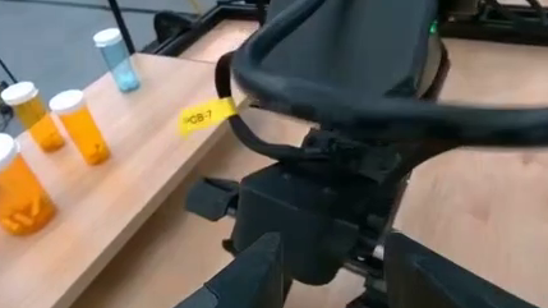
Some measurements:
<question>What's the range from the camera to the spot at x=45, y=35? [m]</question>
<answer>Approx. 3.174 m.</answer>
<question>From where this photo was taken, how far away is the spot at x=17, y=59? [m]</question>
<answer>Approx. 2.909 m.</answer>
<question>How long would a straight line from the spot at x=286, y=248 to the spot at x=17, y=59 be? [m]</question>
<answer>Approx. 3.319 m.</answer>
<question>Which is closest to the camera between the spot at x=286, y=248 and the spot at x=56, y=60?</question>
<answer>The spot at x=286, y=248.</answer>
